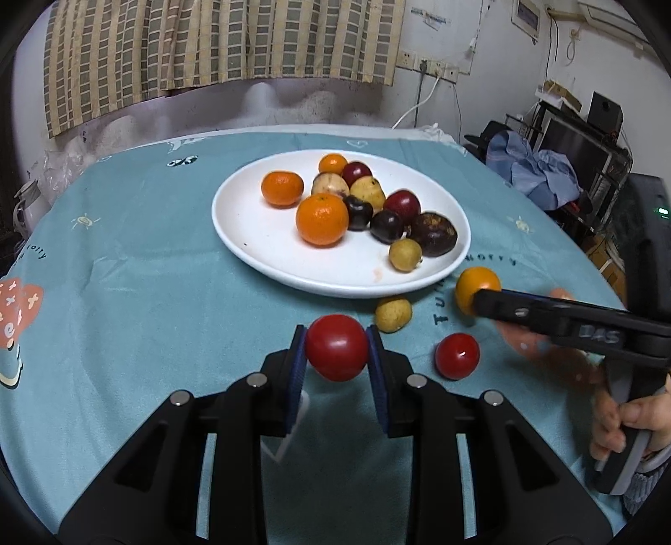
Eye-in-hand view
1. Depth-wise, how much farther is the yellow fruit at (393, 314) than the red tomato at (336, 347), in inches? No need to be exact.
3 inches
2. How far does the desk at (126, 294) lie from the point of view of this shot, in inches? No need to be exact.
6 inches
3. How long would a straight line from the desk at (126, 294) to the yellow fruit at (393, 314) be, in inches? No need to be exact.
8 inches
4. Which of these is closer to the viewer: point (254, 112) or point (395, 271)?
point (395, 271)
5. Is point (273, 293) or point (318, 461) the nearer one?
point (318, 461)
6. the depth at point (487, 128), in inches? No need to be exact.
36 inches
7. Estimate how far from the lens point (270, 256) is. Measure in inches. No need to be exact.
8 inches
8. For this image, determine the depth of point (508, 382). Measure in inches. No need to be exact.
6 inches
